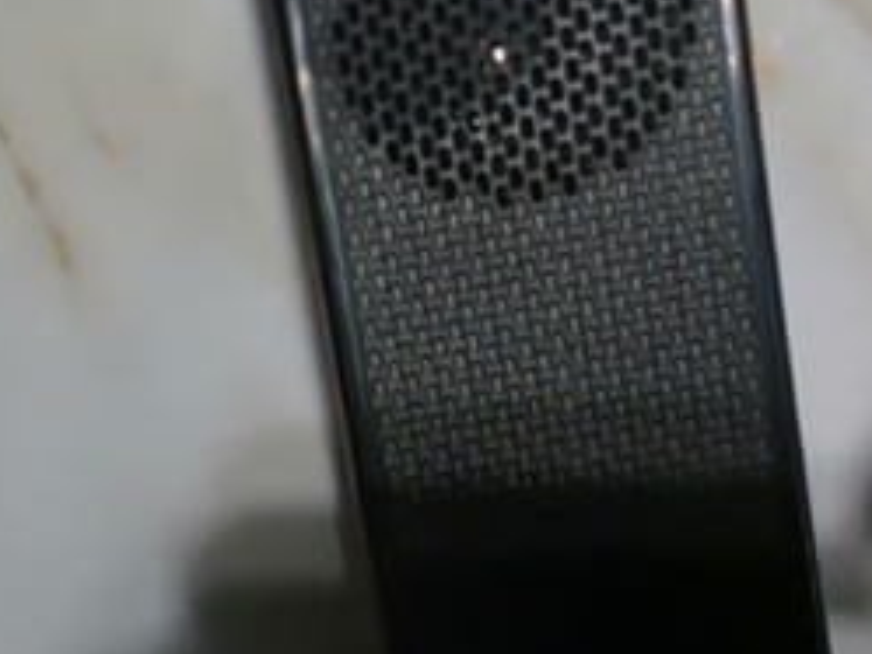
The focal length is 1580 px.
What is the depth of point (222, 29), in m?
0.257
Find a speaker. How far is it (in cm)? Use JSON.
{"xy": [513, 43], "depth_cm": 20.1}
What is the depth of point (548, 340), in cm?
20.5
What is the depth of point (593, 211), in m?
0.202
